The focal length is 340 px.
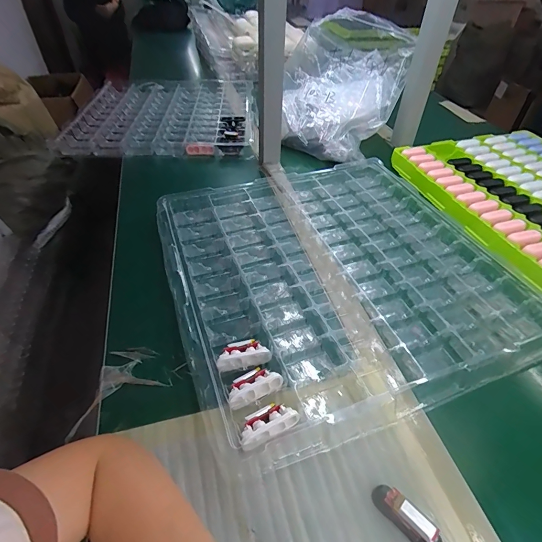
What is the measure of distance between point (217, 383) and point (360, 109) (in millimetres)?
697

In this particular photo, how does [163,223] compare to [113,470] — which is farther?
[163,223]

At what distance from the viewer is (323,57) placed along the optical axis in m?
0.856

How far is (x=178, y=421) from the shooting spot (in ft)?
1.176

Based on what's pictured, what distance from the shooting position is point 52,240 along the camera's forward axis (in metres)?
1.268

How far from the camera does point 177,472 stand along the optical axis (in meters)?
0.325

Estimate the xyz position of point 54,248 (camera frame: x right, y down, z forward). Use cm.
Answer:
(-79.9, -8.4, 125.5)

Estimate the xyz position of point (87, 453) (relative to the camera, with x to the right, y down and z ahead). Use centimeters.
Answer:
(-14.5, 14.3, 26.8)

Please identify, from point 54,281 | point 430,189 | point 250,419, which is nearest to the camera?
point 250,419

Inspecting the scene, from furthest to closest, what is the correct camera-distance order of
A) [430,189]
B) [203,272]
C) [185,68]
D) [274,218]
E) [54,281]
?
[185,68] > [54,281] > [430,189] > [274,218] > [203,272]

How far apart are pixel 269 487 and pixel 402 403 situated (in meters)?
0.164

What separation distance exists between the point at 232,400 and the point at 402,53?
0.804 meters

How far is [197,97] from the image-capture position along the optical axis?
102.8 cm

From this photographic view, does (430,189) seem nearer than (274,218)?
No

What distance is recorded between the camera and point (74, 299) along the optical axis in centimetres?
137.3

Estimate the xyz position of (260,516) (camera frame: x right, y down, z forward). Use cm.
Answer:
(-0.9, 21.7, 30.1)

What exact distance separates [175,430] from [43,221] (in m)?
1.327

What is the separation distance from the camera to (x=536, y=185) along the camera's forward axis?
2.227 feet

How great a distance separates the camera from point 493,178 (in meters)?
0.699

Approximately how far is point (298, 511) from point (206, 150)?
706 millimetres

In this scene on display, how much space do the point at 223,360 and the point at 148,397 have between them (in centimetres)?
9.1

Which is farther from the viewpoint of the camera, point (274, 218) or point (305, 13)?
point (305, 13)

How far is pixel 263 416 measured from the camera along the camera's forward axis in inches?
13.92
